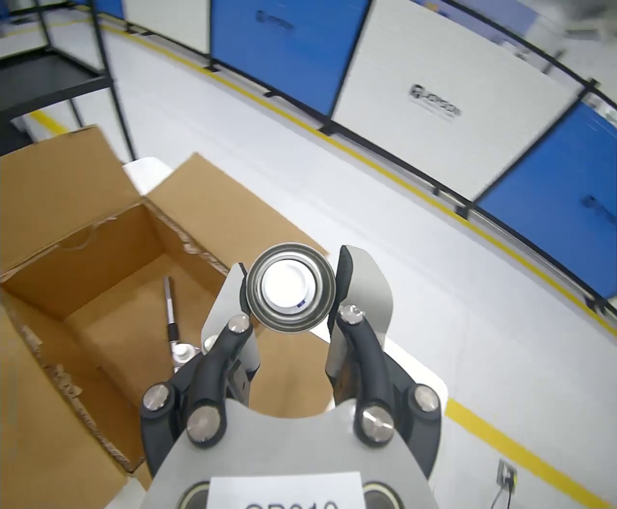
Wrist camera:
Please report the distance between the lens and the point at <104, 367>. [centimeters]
37.1 cm.
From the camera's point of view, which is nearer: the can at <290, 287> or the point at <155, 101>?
The can at <290, 287>.
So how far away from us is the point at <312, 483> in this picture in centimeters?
5.1 cm.
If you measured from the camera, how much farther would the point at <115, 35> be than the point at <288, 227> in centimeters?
198.9 cm.
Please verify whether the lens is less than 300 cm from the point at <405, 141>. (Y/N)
Y.
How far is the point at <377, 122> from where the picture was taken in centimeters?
199.7 cm.
